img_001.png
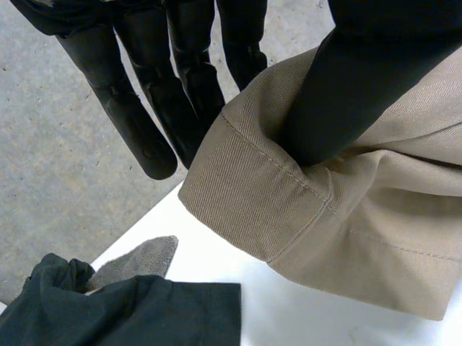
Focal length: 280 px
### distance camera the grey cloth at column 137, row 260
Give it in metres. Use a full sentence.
The distance between the camera and the grey cloth at column 137, row 260 comes out to 0.400 meters.

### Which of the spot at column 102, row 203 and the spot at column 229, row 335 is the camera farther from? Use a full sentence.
Between the spot at column 102, row 203 and the spot at column 229, row 335, the one lying at greater depth is the spot at column 102, row 203.

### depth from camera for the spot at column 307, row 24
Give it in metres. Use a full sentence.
The range from the camera to the spot at column 307, row 24 is 0.711 meters.

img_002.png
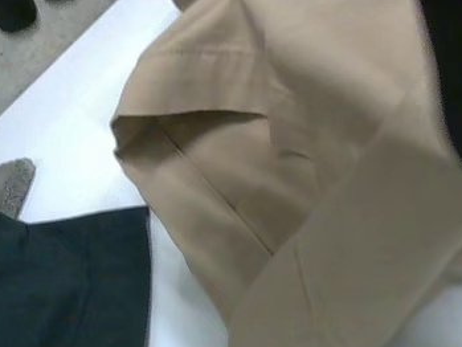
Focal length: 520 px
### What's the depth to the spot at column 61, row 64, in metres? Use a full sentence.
Along the camera's viewing axis, the spot at column 61, row 64 is 0.602 meters out.

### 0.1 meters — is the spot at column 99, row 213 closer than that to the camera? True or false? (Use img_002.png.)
False

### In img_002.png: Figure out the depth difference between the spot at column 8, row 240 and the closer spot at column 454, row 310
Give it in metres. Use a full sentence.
How much farther the spot at column 8, row 240 is than the spot at column 454, row 310 from the camera: 0.124 meters.

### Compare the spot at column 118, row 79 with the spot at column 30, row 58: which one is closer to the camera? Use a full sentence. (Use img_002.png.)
When the spot at column 118, row 79 and the spot at column 30, row 58 are compared by distance to the camera, the closer is the spot at column 118, row 79.

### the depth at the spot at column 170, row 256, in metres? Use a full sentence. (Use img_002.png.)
As far as I can tell, the spot at column 170, row 256 is 0.259 meters from the camera.

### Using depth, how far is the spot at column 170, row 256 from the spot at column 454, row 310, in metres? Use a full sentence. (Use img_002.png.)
distance from the spot at column 170, row 256 to the spot at column 454, row 310 is roughly 0.134 meters

